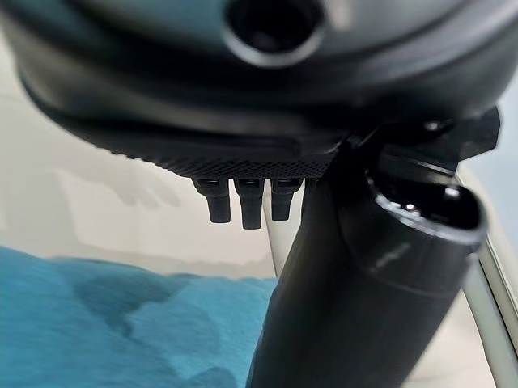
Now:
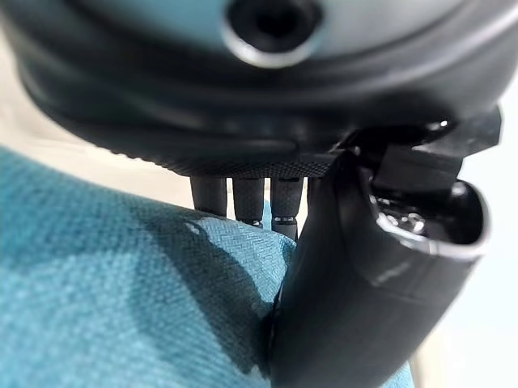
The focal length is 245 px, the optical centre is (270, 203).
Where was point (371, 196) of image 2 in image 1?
on the gripper
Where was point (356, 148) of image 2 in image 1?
on the gripper
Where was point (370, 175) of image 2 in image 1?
on the gripper
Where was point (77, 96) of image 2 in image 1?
on the gripper
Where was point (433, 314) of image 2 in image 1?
on the gripper
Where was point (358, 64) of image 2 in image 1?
moved
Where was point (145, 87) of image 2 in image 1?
on the gripper
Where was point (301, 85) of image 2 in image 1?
on the gripper
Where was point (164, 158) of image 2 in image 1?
on the gripper
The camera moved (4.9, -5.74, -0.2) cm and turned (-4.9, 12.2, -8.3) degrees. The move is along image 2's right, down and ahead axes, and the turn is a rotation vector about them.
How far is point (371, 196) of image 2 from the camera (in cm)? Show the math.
Same point in image 1: it moves with the camera, so can't triangulate
Depth ≈ 5.5 cm
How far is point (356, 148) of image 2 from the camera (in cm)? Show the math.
Same point in image 1: it moves with the camera, so can't triangulate
Depth ≈ 6.4 cm
